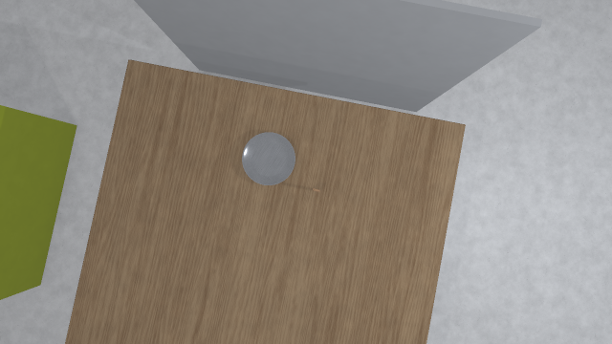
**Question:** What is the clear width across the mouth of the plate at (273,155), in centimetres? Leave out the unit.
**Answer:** 17.2

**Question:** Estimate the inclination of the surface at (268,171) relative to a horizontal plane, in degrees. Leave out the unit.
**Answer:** 1

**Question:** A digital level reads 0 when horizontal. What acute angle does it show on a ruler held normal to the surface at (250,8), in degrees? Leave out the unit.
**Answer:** 0

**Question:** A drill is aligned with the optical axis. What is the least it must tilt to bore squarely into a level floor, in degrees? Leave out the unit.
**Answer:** 2

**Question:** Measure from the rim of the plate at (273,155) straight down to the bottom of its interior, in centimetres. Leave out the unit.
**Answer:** 1.8

